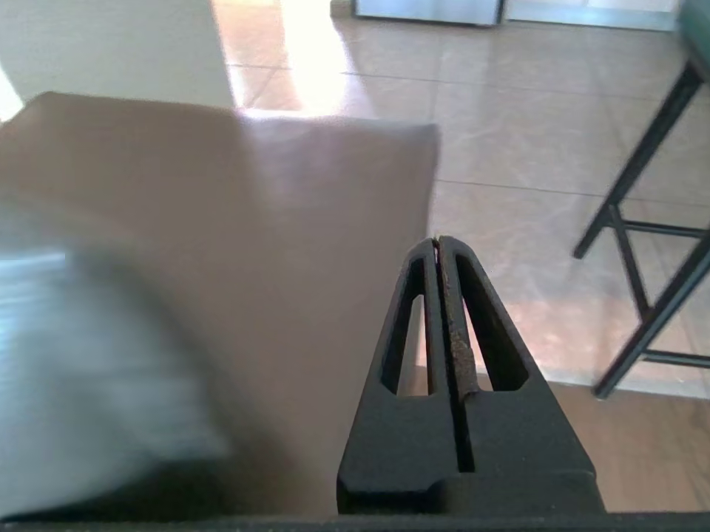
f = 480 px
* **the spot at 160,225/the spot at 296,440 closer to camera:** spot at 296,440
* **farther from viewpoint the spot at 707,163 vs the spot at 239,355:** spot at 707,163
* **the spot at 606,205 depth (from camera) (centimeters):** 96.9
